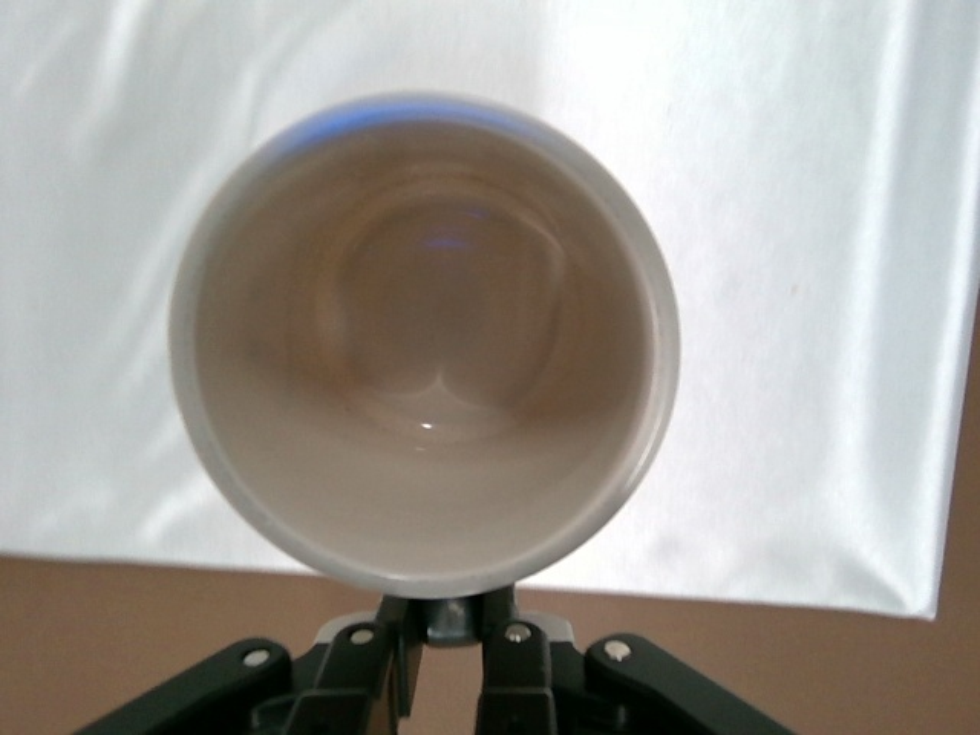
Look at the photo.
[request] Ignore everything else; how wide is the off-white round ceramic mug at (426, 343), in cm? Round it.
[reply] 11 centimeters.
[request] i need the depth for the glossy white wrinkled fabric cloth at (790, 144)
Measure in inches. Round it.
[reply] 11 inches.
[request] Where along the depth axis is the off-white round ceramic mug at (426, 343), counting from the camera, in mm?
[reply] 186 millimeters.
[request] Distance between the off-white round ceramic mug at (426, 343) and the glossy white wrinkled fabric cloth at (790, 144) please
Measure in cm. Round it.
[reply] 20 centimeters.
